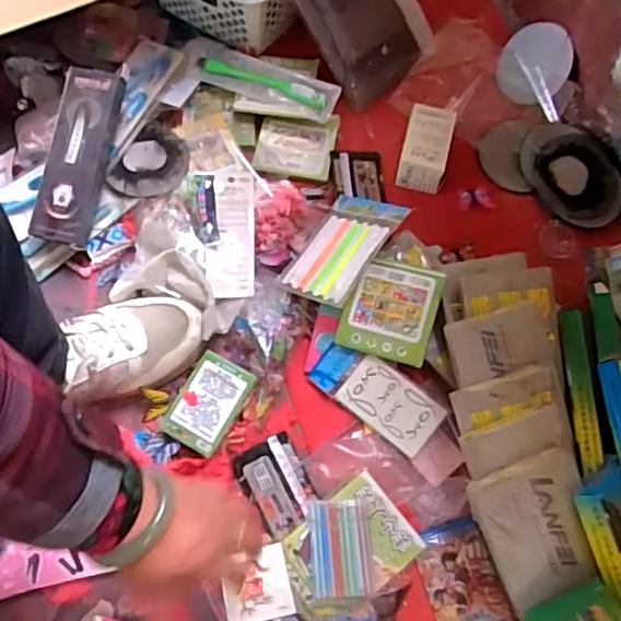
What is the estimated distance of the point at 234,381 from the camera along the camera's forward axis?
1.995 feet

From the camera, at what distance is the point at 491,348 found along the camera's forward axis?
56.0 centimetres

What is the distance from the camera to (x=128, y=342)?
585mm

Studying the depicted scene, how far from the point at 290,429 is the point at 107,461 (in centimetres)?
26.2

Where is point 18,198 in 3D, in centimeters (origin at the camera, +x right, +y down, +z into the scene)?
(-32.8, -12.6, 69.3)

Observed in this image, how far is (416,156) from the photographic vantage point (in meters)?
0.677

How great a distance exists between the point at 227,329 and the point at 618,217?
18.12 inches

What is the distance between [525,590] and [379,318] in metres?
0.272

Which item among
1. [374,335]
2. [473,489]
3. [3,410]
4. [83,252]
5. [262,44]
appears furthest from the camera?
[262,44]

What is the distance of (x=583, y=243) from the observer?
0.696 m

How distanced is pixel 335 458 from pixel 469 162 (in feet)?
1.247

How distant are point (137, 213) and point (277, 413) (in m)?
0.267

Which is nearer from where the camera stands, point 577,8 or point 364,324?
point 364,324

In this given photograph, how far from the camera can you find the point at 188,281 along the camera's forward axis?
62.3 centimetres

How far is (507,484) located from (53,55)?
678mm

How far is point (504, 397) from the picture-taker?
542mm

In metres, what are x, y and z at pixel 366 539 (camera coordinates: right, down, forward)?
(0.052, 0.212, 0.573)

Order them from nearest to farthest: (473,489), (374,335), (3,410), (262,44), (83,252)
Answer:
(3,410) → (473,489) → (374,335) → (83,252) → (262,44)

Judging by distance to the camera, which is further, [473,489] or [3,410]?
[473,489]

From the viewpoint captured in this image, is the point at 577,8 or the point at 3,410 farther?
the point at 577,8

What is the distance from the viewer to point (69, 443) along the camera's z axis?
1.166 ft

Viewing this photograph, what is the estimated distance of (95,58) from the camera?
2.442 feet

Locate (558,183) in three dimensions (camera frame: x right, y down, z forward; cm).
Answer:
(27.8, -14.3, 69.4)
